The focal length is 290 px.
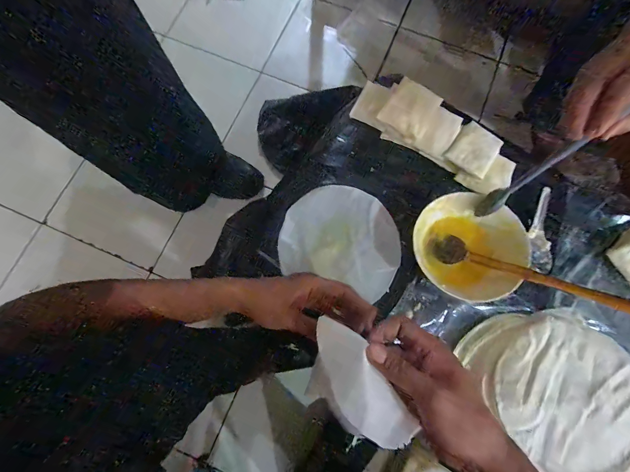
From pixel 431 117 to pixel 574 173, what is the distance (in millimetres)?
240

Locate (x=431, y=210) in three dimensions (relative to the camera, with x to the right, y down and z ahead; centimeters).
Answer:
(17.1, -3.8, 43.1)

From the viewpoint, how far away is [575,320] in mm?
423

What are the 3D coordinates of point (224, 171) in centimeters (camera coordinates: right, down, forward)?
(-20.7, -14.6, 67.1)

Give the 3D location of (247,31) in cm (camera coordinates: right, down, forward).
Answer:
(-20.2, -61.7, 88.7)

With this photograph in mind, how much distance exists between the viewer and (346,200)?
472 millimetres

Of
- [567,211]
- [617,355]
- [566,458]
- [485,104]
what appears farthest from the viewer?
[485,104]

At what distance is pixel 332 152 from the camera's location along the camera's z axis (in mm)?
508

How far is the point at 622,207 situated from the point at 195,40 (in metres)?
1.05

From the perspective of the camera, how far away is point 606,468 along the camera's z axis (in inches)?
14.21

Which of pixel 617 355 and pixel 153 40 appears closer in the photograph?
pixel 617 355

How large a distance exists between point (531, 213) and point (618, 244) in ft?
0.42

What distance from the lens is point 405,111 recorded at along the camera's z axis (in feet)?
1.48

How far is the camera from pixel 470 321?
16.82 inches

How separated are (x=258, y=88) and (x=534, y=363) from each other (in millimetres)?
832

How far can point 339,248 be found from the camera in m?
0.45

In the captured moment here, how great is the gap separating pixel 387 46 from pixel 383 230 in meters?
0.64

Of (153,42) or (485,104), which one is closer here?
(153,42)

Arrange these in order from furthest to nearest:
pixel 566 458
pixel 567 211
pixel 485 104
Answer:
pixel 485 104, pixel 567 211, pixel 566 458

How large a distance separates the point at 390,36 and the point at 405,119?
1.794ft

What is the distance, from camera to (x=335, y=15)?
85.1 cm

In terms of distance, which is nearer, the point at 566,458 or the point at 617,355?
the point at 566,458

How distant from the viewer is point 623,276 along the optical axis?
1.444 feet
